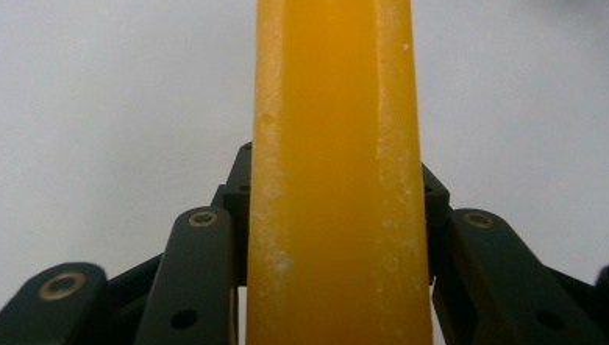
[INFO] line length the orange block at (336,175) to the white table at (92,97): 6 inches
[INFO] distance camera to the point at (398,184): 3 inches
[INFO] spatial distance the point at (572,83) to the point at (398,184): 7 inches
